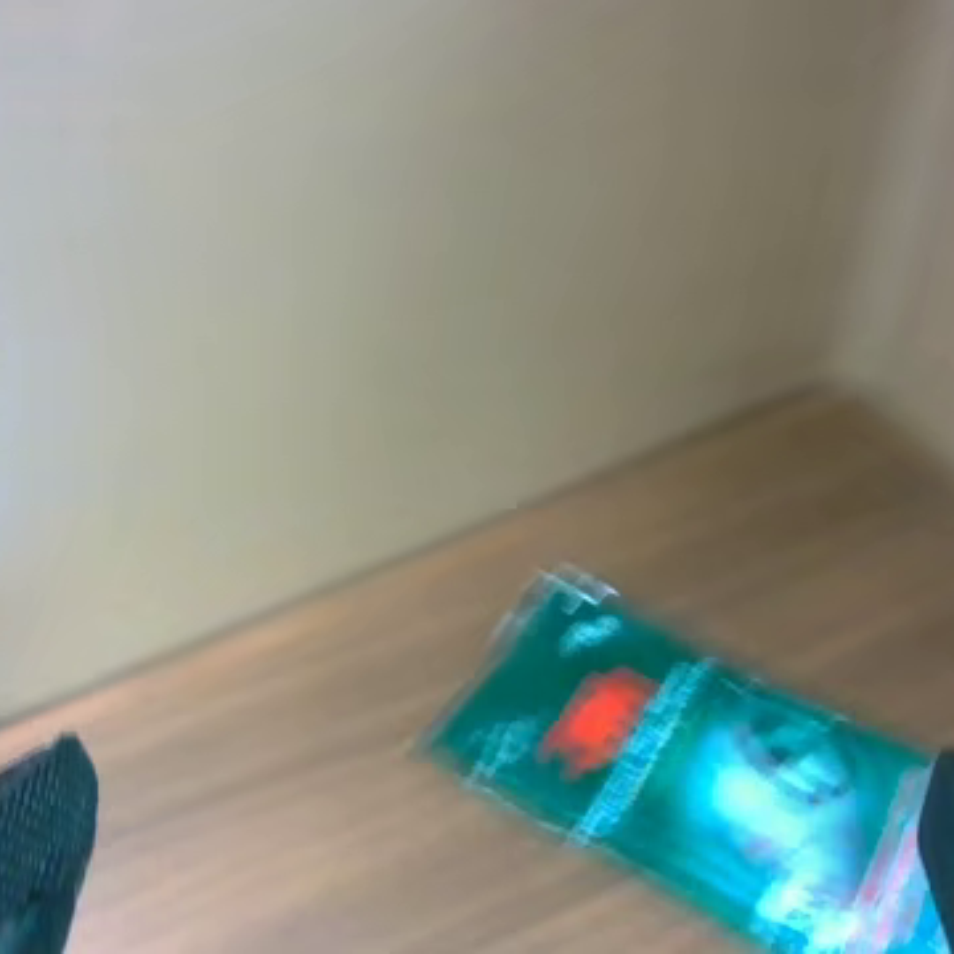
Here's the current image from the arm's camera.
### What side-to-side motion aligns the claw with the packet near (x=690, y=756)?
right: 9.6 cm

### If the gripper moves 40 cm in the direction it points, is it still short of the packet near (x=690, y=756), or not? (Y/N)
N

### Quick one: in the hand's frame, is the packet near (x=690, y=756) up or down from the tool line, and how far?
down: 26.0 cm

